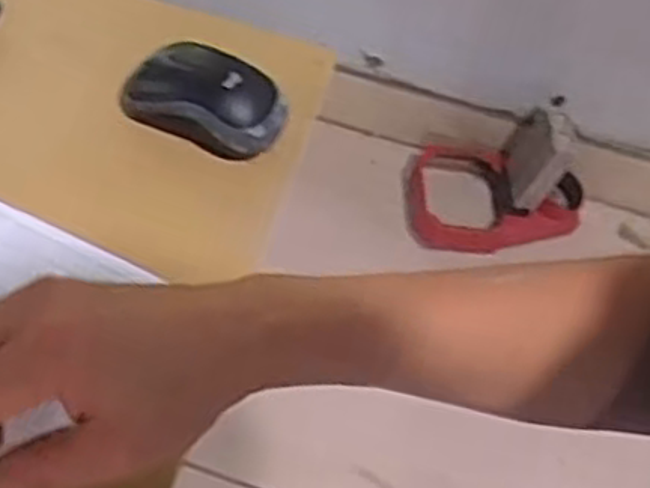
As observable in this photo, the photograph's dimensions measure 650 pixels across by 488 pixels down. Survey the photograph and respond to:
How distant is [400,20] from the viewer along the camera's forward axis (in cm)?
169.4

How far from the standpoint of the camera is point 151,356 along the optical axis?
36.7 cm

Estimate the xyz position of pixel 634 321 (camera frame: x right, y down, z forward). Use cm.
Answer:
(14.5, 3.6, 47.2)

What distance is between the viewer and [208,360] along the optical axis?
15.04 inches

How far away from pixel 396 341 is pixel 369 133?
1.579 metres

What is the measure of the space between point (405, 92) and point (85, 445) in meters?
1.572

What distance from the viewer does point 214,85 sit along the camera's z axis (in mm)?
537

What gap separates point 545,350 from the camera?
45.6 cm

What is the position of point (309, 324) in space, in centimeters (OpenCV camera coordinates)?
(-0.7, 3.3, 40.7)

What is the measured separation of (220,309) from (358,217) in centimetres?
138.5

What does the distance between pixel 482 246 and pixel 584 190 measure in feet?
0.761

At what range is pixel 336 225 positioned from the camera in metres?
1.769

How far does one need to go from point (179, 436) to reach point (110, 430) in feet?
0.091

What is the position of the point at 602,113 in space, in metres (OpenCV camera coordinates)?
(0.493, -0.234, 1.760)

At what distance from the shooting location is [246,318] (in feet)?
1.316

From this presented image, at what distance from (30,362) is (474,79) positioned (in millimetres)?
1525

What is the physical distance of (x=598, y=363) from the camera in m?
0.467

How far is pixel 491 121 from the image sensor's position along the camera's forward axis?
1.862 m
